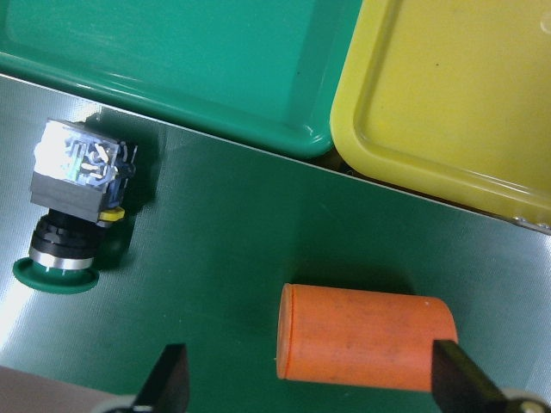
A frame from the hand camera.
**What distance is the spot at pixel (500,82) from the camera at?**
~27.5 cm

**Distance of the spot at pixel (343,260) from the lens?**
~21.5 cm

**Which one is farther, camera-wise: the orange cylinder @ (366,343) or the spot at pixel (75,54)?**
The spot at pixel (75,54)

**What's the depth of the spot at pixel (53,348) in this frame?**
~21.5 cm

**Depth ordering question: the spot at pixel (436,359) in front of the spot at pixel (126,356) relative to the camera? Write 1 for yes and 0 for no.**
1

**distance camera the spot at pixel (232,339)**
~21.8 cm

**need distance the spot at pixel (53,348) to the orange cylinder @ (366,343)**
~16.5 cm

